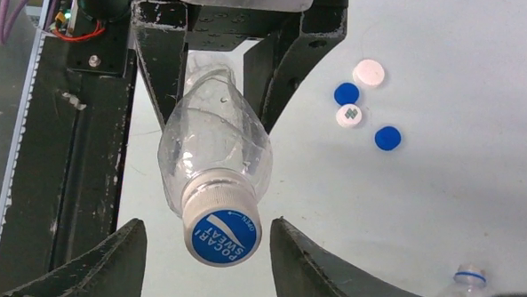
- Assuming the bottle near (214, 148) and the blue cap near (347, 91) were identical in real size, which would cover fewer pixels, the bottle near (214, 148) or the blue cap near (347, 91)?
Options: the blue cap | the bottle
- the blue cap
- Which horizontal direction in the image must a gripper holding the bottle near (214, 148) go to deliver it to the blue cap near (347, 91), left or right?
Options: right | left
- right
- If the blue cap near (347, 91) and the bottle near (214, 148) swapped places, would the blue cap near (347, 91) end up farther from the camera than it is now?
Options: no | yes
- no
- If the picture stays fixed, which way must the frame move to put the blue cap near (347, 91) in the centre, right or left?
Options: left | right
- right
